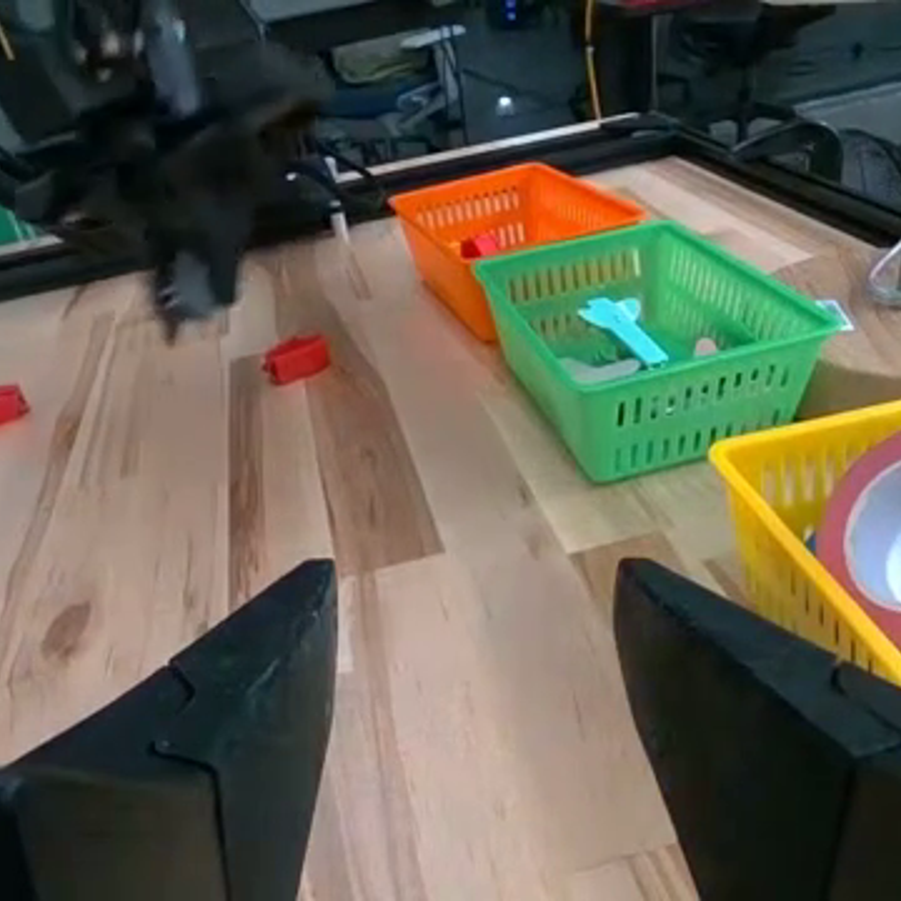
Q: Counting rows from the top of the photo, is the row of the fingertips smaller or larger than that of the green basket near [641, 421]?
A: The row number is larger for the fingertips.
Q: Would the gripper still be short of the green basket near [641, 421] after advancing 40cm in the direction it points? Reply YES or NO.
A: NO
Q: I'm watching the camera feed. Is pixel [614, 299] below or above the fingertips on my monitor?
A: Pixel [614, 299] appears above the fingertips in the picture.
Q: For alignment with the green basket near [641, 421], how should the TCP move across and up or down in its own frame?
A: To line the gripper up with the green basket near [641, 421] in its own frame, it should move 8.0cm right and 4.7cm down.
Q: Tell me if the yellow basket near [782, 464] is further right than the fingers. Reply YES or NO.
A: YES
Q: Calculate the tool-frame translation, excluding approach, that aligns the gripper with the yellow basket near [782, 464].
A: It's 10.9cm right and 4.1cm down in the gripper's frame.
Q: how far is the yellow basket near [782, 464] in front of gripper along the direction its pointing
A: 14.9cm more.
